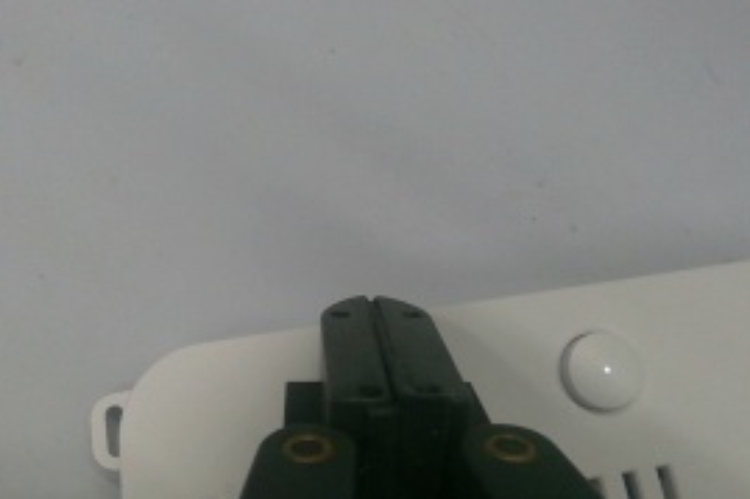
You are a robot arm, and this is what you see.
**Question:** How wide is the round white switch button from the gripper's point of view? Tell me briefly.
**Answer:** Looks like 0.6 inches.

